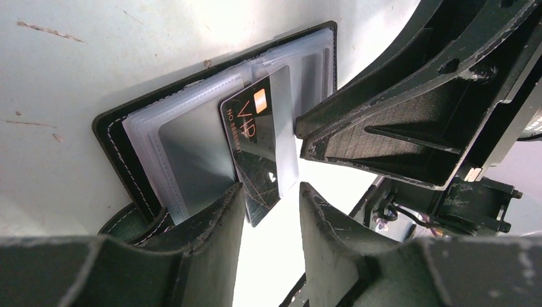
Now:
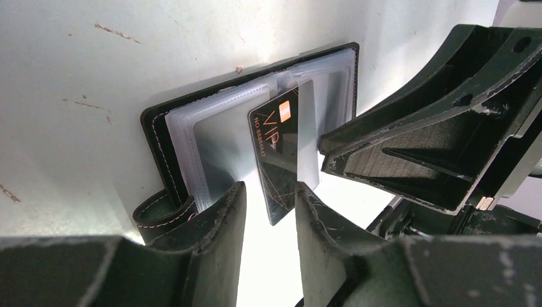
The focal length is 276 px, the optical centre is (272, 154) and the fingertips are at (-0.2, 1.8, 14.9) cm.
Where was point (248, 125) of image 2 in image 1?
[220, 121]
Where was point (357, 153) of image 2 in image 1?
[338, 135]
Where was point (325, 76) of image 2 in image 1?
[301, 60]
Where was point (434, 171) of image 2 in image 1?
[420, 146]
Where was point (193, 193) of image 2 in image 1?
[166, 204]
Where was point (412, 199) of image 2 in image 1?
[399, 178]
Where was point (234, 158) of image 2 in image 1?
[208, 160]
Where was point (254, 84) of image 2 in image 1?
[225, 75]
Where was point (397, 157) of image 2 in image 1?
[380, 135]
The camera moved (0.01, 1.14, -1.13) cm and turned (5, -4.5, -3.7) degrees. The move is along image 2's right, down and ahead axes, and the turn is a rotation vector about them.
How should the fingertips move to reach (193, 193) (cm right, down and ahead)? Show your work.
In image 1: (166, 204)
Lens distortion: small
Corrected for the turn = (166, 204) rotated by (-5, 4.5, 3.7) degrees = (185, 221)
Disparity in y = 221 - 193 = 28 px
Pixels from centre = 221 - 154 = 67 px
Depth = (focal length * move down - pixels from centre * move ahead) / disparity = (276 * 1.14 - 67 * (-1.13)) / 28 = (314.64 - (-75.71)) / 28 = 390.35 / 28 = 13.9 cm
Right of the camera = (x - centre x) * depth / focal length = (193 - 272) * 13.9 / 276 = -4.0 cm
Down from the camera = (y - centre y) * depth / focal length = (193 - 154) * 13.9 / 276 = 2.0 cm
Offset = (right, down, depth) - fingertips = (-4.0, 2.0, 13.9) - (-0.2, 1.8, 14.9) = (-3.8, 0.2, -1.0) cm
Is that point where the fingertips would close? maybe
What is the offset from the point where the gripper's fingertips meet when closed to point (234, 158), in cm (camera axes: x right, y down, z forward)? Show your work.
In image 1: (208, 160)
Lens distortion: small
Corrected for the turn = (208, 160) rotated by (-5, 4.5, 3.7) degrees = (229, 181)
Disparity in y = 181 - 158 = 23 px
Pixels from centre = 181 - 154 = 27 px
Depth = (focal length * move down - pixels from centre * move ahead) / disparity = (276 * 1.14 - 27 * (-1.13)) / 23 = (314.64 - (-30.51)) / 23 = 345.15 / 23 = 15.0 cm
Right of the camera = (x - centre x) * depth / focal length = (234 - 272) * 15.0 / 276 = -2.1 cm
Down from the camera = (y - centre y) * depth / focal length = (158 - 154) * 15.0 / 276 = 0.2 cm
Offset = (right, down, depth) - fingertips = (-2.1, 0.2, 15.0) - (-0.2, 1.8, 14.9) = (-1.9, -1.6, 0.1) cm
Is that point where the fingertips would close? maybe
